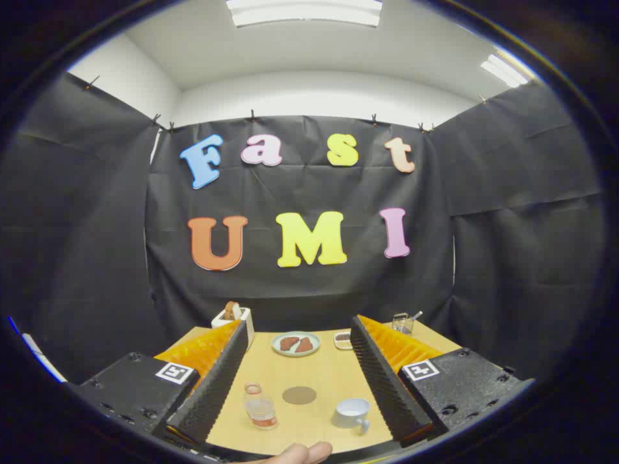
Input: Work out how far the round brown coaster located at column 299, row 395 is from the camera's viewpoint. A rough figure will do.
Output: In camera coordinates, the round brown coaster located at column 299, row 395 has a depth of 0.41 metres.
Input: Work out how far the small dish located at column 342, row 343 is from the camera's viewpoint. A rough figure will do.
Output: In camera coordinates, the small dish located at column 342, row 343 has a depth of 0.73 metres.
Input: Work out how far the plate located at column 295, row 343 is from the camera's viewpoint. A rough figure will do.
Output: In camera coordinates, the plate located at column 295, row 343 has a depth of 0.73 metres.
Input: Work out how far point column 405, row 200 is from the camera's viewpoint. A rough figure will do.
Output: In camera coordinates, point column 405, row 200 has a depth of 1.11 metres.
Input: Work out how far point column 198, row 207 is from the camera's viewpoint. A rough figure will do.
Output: In camera coordinates, point column 198, row 207 has a depth of 0.98 metres.
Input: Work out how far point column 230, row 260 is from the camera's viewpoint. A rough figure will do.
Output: In camera coordinates, point column 230, row 260 has a depth of 0.96 metres.
